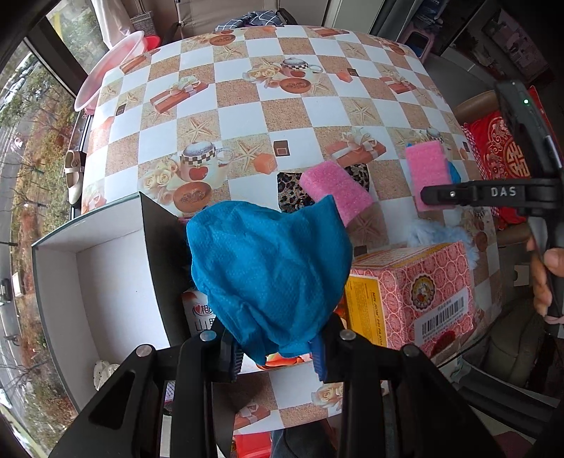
Along the viewing direction, how far away is the spot at [314, 149], in cm? Format: JSON
Answer: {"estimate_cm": 27.9}
Work out how far the spot at [409, 227] is from the spot at [112, 133]. Measure in cm. Format: JSON
Answer: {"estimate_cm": 50.5}
How much further from the camera does the spot at [400, 138] appear to be than the spot at [251, 241], in cm? Format: JSON
Answer: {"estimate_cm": 20.7}
